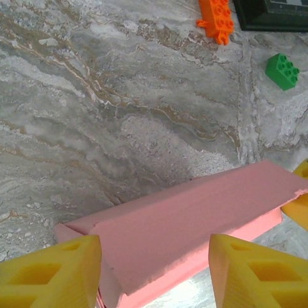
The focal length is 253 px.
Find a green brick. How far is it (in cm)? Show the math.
Position in the image: (282, 69)
Opposite edges: (269, 58), (295, 85)
Size in the image = sqrt((295 - 269)^2 + (85 - 58)^2) = 37 px
Actual size ≈ 5.6 cm
Distance from the camera = focal length * actual size / size in the image = 253 * 5.6 / 37 = 38.3 cm
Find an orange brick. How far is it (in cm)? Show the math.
Position in the image: (215, 18)
Opposite edges: (196, 22), (233, 22)
Size in the image = 233 - 196 = 37 px
Actual size ≈ 5.0 cm
Distance from the camera = focal length * actual size / size in the image = 253 * 5.0 / 37 = 34.2 cm
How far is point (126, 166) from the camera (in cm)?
25.0
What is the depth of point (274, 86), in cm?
38.7
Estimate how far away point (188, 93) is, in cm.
30.2
